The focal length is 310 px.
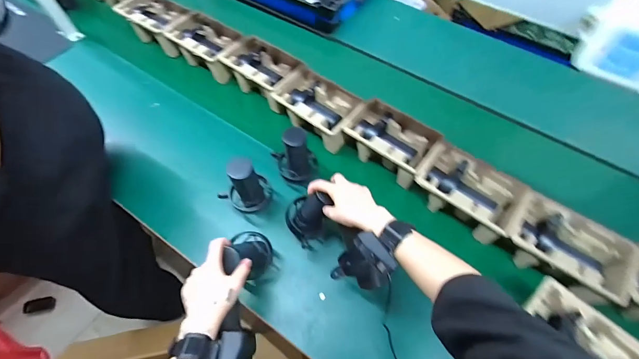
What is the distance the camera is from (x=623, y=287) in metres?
0.569

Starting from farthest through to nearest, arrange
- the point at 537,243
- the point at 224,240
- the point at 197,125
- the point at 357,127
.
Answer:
1. the point at 197,125
2. the point at 357,127
3. the point at 537,243
4. the point at 224,240

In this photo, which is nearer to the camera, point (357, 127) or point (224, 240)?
point (224, 240)

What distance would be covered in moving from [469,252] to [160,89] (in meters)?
1.008

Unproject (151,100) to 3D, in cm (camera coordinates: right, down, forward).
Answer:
(-50.0, -23.6, 97.7)

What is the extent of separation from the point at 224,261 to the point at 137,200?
0.497 m

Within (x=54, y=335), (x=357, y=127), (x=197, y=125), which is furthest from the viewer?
(x=54, y=335)

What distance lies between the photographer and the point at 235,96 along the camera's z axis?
41.48 inches

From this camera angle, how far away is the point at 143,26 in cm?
103.2

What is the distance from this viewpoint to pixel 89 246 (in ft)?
2.593

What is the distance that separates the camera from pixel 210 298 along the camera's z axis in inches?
19.94

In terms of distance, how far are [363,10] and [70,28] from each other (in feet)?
3.710

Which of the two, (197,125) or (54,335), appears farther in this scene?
(54,335)

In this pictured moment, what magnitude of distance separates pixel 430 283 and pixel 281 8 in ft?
4.194

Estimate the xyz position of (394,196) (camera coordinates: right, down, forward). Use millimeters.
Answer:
(210, 48, 857)

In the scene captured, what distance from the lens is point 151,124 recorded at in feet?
3.112

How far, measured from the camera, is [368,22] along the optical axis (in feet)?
4.757

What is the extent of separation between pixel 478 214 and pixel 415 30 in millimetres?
989

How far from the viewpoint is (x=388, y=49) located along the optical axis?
1.468 meters

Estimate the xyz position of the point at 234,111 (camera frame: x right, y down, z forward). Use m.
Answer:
(-0.267, -0.216, 1.019)

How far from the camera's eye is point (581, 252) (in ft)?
2.075

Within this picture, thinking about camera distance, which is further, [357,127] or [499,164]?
[499,164]

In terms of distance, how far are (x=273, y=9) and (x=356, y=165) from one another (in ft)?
2.787
